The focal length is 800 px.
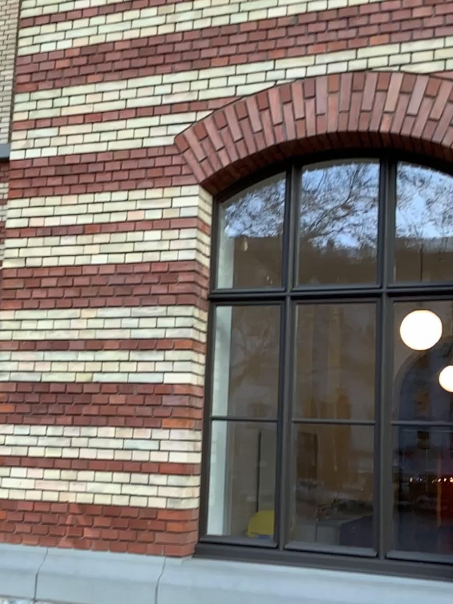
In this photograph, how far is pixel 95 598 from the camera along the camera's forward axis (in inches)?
189

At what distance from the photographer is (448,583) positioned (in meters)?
4.20

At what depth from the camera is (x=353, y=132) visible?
4907 millimetres

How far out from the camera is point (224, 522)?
16.2 ft

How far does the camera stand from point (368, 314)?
4.95 m

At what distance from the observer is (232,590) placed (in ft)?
14.9

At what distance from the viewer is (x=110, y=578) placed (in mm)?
4772

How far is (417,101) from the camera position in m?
4.81

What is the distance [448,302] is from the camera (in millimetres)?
4734
